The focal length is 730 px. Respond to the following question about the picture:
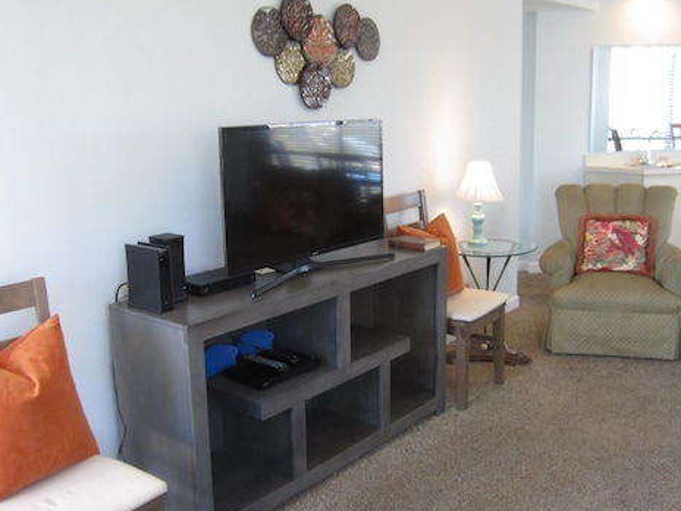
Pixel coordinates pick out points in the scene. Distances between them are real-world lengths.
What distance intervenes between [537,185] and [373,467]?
3.77 metres

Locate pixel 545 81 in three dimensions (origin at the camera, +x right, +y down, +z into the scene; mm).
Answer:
(1667, -1416, 5912)

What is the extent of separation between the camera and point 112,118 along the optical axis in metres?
2.49

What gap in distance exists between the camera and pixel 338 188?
2984 mm

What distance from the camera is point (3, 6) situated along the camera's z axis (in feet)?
7.14

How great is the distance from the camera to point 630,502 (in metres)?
2.61

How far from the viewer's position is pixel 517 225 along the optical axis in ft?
16.0

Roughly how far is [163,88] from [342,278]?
948 millimetres

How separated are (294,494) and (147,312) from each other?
894 mm

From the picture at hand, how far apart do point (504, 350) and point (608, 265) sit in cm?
112

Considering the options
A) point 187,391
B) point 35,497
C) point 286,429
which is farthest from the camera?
point 286,429

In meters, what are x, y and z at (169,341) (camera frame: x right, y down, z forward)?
(-0.52, 0.26, 2.27)

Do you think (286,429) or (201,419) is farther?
(286,429)

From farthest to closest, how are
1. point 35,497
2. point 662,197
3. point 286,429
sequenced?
point 662,197, point 286,429, point 35,497

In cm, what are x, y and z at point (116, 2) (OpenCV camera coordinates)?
(-74, -84, 246)

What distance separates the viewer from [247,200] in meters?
2.59

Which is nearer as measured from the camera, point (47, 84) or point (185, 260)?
point (47, 84)

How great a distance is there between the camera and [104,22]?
244 cm

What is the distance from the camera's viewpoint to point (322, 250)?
2942 mm

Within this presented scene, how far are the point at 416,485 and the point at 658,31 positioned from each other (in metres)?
4.84

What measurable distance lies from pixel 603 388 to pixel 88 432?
2.59m

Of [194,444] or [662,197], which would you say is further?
[662,197]

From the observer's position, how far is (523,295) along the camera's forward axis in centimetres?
547
